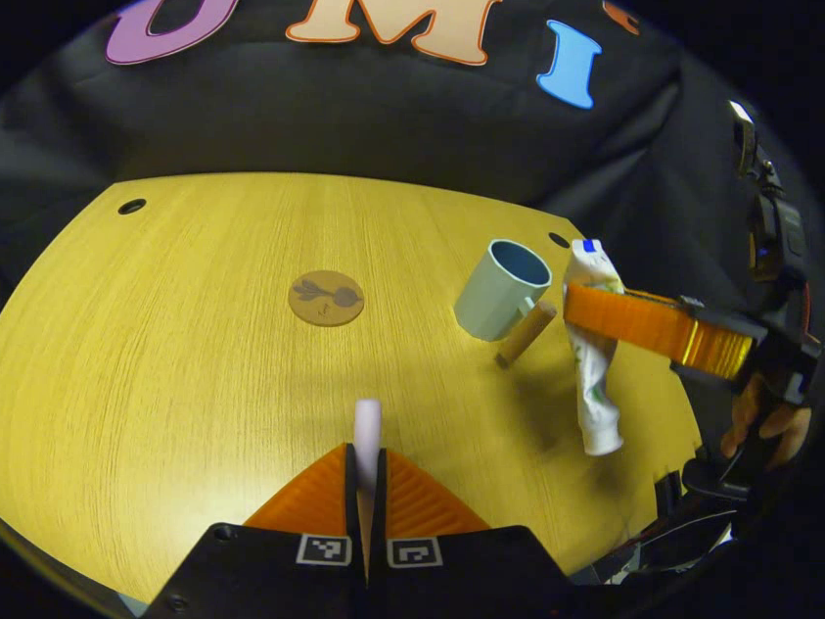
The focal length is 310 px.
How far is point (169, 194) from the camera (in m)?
0.426
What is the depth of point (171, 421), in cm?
21.4
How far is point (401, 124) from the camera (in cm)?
46.1
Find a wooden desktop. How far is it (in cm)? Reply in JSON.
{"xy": [156, 358], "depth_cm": 24.6}
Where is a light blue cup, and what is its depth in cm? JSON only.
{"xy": [500, 288], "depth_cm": 28.6}
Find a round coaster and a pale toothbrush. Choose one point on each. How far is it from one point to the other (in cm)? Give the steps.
Round coaster: pixel (326, 298), depth ≈ 33.8 cm
Pale toothbrush: pixel (367, 425), depth ≈ 14.2 cm
Offset in the image plane ≈ 9.9 cm
Depth offset = 33.8 - 14.2 = 19.6 cm
Distance = √(offset in the image plane² + depth offset²) = √(9.9² + 19.6²) = 22.0 cm
